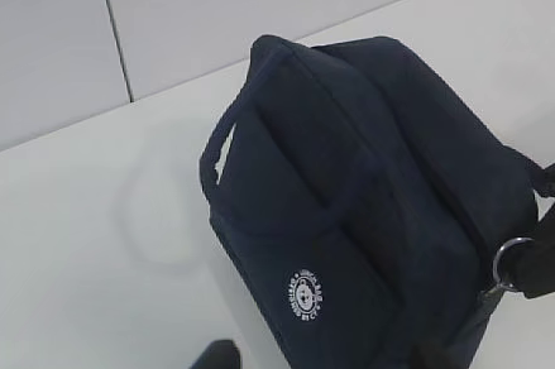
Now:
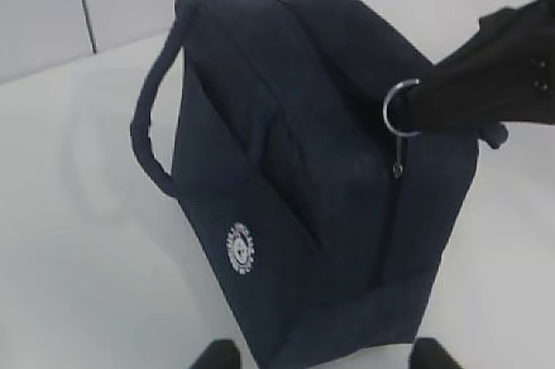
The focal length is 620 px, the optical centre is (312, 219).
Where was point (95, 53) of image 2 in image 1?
[132, 102]
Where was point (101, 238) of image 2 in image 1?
[139, 275]
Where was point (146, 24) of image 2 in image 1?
[180, 72]
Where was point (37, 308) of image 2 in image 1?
[79, 343]
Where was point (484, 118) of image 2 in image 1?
moved
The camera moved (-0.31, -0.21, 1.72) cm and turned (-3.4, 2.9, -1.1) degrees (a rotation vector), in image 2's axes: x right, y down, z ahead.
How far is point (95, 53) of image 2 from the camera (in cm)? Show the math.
Match in image 1: (132, 102)
Lens distortion: small
With the camera's turn undone = (132, 102) rotated by (3.4, -2.9, 1.1) degrees = (97, 57)
Disparity in y = 57 - 53 = 4 px, too small to triangulate
Depth by eye ≈ 64.1 cm
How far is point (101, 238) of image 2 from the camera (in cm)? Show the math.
Match in image 1: (139, 275)
Lens distortion: small
With the camera's turn undone = (139, 275) rotated by (3.4, -2.9, 1.1) degrees = (105, 235)
Disparity in x = 105 - 101 = 4 px, too small to triangulate
Depth by eye ≈ 50.1 cm
